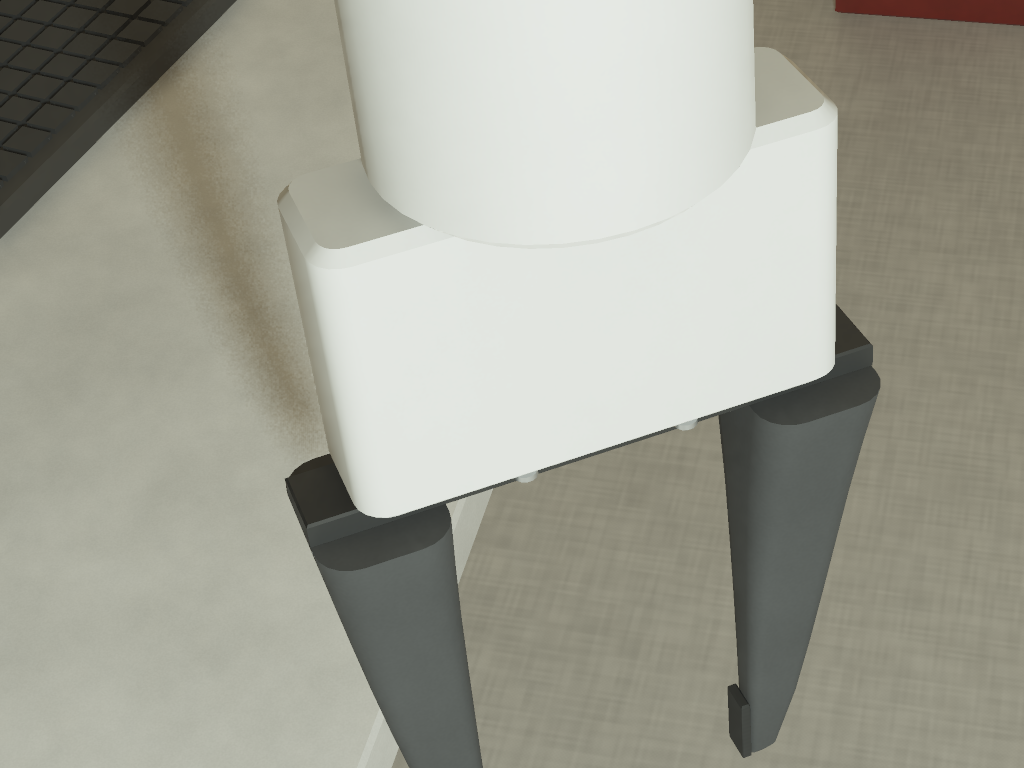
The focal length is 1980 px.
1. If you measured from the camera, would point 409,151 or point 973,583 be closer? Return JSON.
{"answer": "point 409,151"}
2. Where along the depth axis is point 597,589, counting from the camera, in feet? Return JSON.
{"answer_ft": 5.0}
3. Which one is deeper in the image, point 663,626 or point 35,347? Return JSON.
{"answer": "point 663,626"}
